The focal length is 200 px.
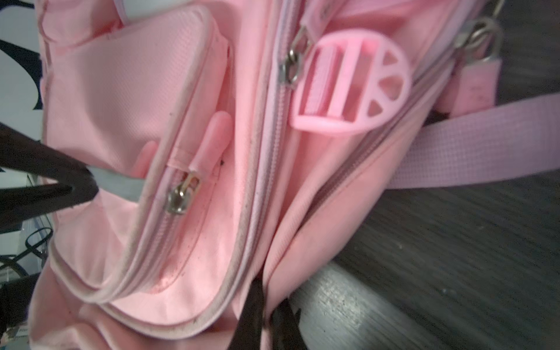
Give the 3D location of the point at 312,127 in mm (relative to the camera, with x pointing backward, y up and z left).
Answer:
(-73, 17, -16)

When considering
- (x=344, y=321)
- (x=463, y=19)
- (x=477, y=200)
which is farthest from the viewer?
(x=344, y=321)

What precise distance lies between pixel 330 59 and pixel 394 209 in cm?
7.7

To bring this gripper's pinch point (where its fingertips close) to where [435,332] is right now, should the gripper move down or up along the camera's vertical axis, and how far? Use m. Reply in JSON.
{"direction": "down", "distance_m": 0.019}

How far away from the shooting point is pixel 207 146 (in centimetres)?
8.4

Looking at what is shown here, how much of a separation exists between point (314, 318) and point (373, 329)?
3.3 cm

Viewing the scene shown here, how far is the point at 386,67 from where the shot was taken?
0.062 metres

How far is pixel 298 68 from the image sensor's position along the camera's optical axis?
0.225 feet

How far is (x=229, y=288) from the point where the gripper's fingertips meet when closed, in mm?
20

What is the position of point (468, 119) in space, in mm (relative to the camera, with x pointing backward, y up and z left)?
(-79, 22, -81)

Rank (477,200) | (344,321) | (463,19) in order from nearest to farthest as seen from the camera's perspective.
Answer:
(463,19), (477,200), (344,321)

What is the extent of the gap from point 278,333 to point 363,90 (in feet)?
0.264

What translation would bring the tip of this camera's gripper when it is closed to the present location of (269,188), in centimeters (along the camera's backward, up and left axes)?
(0.7, 4.5, -0.1)

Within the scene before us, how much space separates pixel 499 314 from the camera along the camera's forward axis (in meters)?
0.083

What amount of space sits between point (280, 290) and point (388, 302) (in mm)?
63

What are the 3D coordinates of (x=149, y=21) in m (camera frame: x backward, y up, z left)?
(-0.101, 0.075, 0.061)

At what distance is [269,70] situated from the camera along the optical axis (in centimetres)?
7.1

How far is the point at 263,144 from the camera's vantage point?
0.079 metres

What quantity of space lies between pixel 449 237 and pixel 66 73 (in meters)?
0.246

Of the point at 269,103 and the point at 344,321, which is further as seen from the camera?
the point at 344,321

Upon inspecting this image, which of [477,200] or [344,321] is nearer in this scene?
[477,200]

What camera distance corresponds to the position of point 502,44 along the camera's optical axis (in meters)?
0.063

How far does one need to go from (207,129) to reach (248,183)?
1.11 inches

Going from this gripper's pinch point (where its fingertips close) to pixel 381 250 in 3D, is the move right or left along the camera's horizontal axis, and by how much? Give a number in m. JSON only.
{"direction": "right", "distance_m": 0.061}

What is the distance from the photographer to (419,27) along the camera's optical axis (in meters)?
0.068

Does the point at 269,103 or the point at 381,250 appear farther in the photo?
the point at 381,250

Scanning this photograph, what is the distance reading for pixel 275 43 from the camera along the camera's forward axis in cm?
6.8
